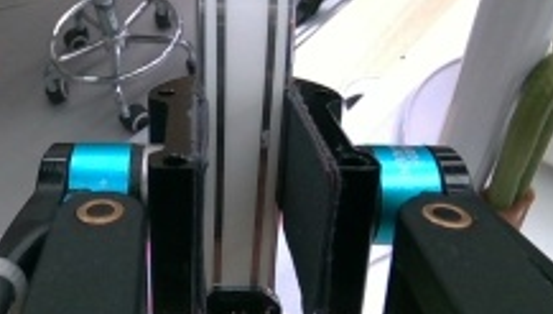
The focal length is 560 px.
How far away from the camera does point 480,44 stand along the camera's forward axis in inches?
6.45

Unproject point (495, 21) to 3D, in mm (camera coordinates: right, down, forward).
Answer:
(58, -37, 156)

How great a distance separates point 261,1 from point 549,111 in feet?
0.37

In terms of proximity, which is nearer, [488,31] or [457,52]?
[488,31]

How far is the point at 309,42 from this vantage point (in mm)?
490

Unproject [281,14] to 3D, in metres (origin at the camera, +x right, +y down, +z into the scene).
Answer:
(0.001, -0.021, 0.083)

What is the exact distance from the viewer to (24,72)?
133.1 cm

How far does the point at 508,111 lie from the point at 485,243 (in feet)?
0.38

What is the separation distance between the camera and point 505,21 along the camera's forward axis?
15.4 cm

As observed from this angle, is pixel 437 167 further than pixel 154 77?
No

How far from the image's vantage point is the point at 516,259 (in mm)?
67

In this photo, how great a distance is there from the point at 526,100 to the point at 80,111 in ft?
3.98

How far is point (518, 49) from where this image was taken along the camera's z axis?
0.16 metres

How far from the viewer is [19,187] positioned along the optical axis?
113.0 cm

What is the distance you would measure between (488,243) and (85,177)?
54 millimetres

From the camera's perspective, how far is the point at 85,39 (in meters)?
1.33

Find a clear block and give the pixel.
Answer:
(245, 88)

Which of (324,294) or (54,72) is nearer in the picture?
(324,294)
